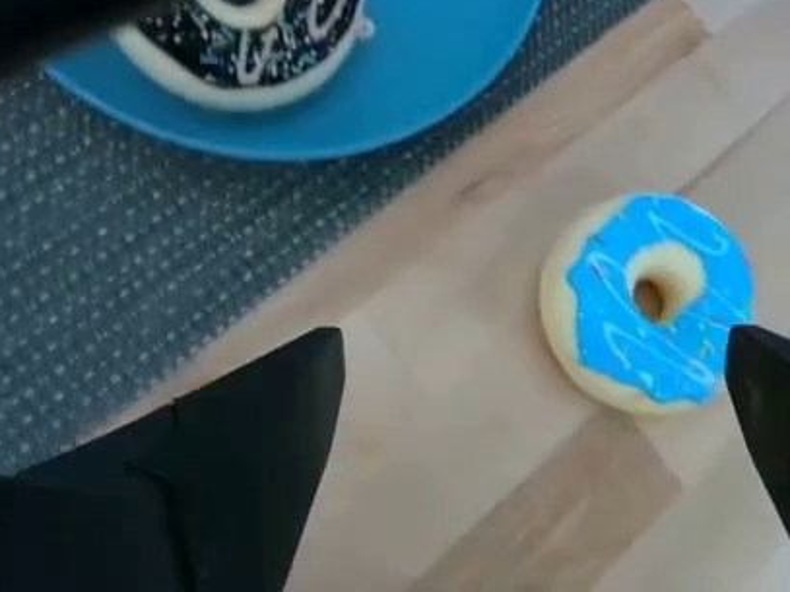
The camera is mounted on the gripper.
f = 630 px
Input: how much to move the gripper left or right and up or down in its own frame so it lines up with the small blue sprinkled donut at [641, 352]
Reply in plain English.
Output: Aligning the claw with the small blue sprinkled donut at [641, 352] in the gripper frame takes 4.4 centimeters right and 5.3 centimeters down.
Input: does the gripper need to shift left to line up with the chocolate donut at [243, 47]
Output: Yes
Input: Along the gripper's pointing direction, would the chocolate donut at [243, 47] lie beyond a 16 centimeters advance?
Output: No
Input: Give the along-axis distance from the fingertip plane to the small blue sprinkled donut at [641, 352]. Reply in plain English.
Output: The gripper's remaining advance to be level with the small blue sprinkled donut at [641, 352] is 9.7 centimeters.
